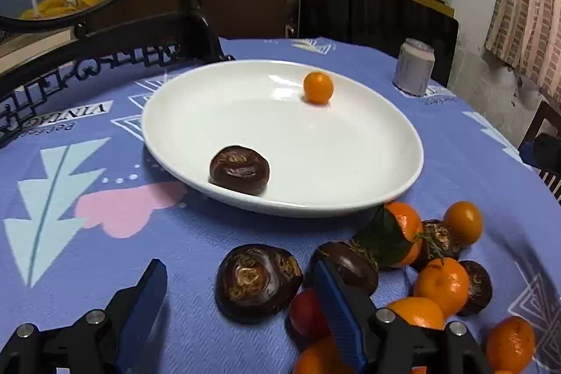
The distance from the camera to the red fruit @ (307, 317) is 4.5 in.
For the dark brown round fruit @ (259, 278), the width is 1.7 in.
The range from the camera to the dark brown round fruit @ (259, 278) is 5.1 in.
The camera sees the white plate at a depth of 9.0 in.
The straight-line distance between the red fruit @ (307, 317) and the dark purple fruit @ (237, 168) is 4.0 in.
